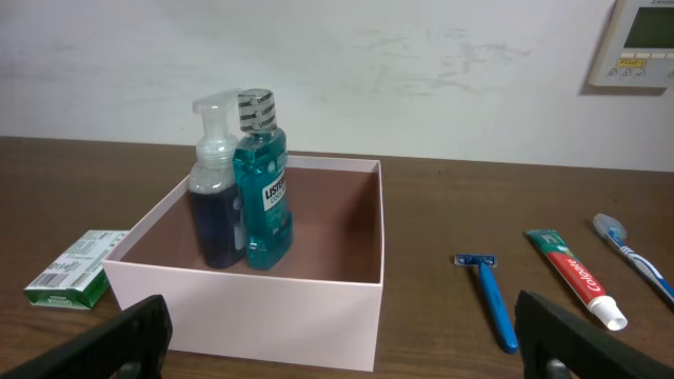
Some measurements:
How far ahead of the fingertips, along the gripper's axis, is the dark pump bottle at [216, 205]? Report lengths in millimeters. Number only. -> 210
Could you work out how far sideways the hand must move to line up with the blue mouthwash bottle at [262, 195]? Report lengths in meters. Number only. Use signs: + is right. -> -0.067
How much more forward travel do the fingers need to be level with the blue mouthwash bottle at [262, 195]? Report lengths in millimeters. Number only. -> 211
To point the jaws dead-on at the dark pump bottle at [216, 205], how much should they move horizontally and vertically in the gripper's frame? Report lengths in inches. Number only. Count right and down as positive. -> -4.4, 3.0
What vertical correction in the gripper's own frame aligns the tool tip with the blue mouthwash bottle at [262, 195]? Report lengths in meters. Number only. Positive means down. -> 0.065
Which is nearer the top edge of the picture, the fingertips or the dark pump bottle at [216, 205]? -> the dark pump bottle at [216, 205]
